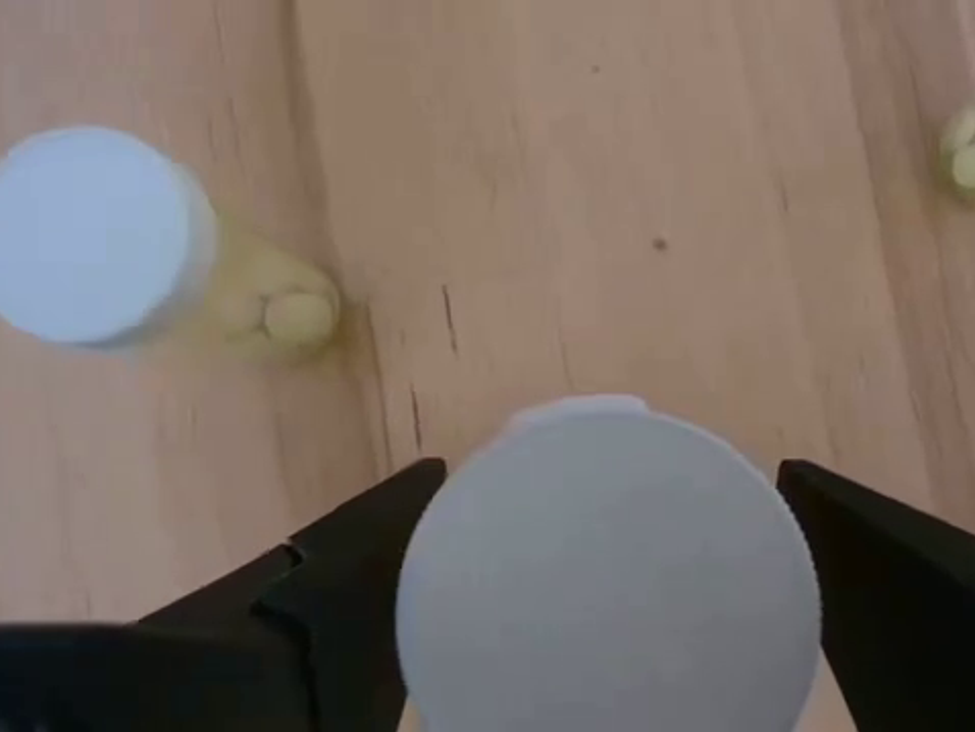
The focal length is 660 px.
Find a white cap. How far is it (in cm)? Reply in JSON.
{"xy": [94, 227], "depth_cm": 7.7}
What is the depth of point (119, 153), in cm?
7.8
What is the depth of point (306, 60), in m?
0.143
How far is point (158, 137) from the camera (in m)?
0.142
